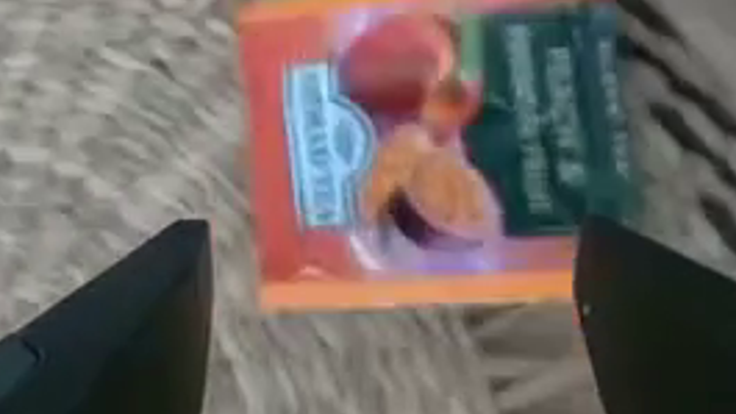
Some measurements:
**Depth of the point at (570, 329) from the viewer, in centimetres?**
17.5

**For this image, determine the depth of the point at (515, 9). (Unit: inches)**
6.5

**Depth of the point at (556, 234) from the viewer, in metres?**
0.166

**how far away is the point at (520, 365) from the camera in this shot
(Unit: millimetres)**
178

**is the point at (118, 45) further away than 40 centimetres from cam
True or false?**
false

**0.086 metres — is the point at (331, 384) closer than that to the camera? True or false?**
false

